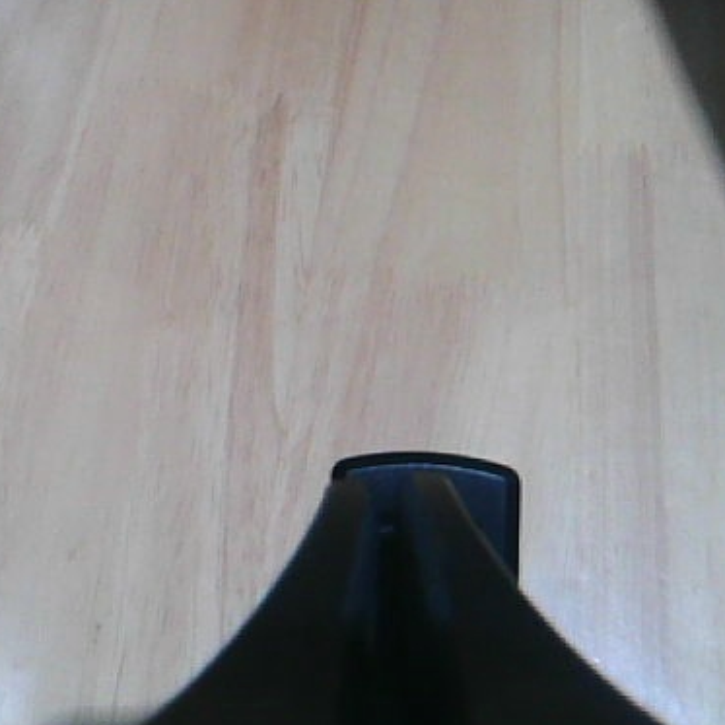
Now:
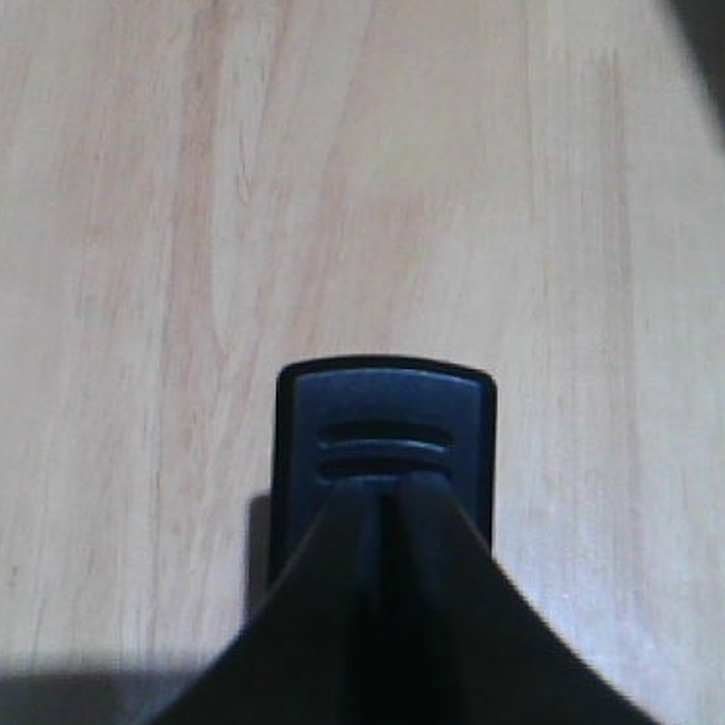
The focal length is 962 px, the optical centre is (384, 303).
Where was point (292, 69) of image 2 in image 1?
[346, 165]
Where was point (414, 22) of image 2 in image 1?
[457, 120]
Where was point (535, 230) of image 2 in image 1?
[568, 314]
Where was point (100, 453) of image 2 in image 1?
[173, 521]
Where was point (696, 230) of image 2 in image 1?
[720, 313]
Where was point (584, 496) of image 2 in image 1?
[614, 566]
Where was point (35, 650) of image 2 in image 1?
[116, 700]
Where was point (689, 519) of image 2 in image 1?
[712, 589]
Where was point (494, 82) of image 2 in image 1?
[531, 175]
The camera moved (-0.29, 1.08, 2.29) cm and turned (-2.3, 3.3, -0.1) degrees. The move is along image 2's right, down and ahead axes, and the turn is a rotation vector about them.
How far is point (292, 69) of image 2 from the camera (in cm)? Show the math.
Same point in image 1: (346, 165)
Lens distortion: small
Corrected for the turn = (346, 165) rotated by (2.3, -3.3, 0.1) degrees = (290, 125)
Disparity in y = 125 - 69 = 56 px
Pixels from centre = 125 - 303 = -178 px
Depth = (focal length * move down - pixels from centre * move ahead) / disparity = (962 * 1.08 - (-178) * 2.29) / 56 = (1038.96 - (-407.62)) / 56 = 1446.58 / 56 = 25.8 cm
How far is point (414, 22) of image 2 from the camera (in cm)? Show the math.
Same point in image 1: (457, 120)
Lens distortion: small
Corrected for the turn = (457, 120) rotated by (2.3, -3.3, 0.1) degrees = (402, 80)
Disparity in y = 80 - 22 = 58 px
Pixels from centre = 80 - 303 = -223 px
Depth = (focal length * move down - pixels from centre * move ahead) / disparity = (962 * 1.08 - (-223) * 2.29) / 58 = (1038.96 - (-510.67)) / 58 = 1549.63 / 58 = 26.7 cm
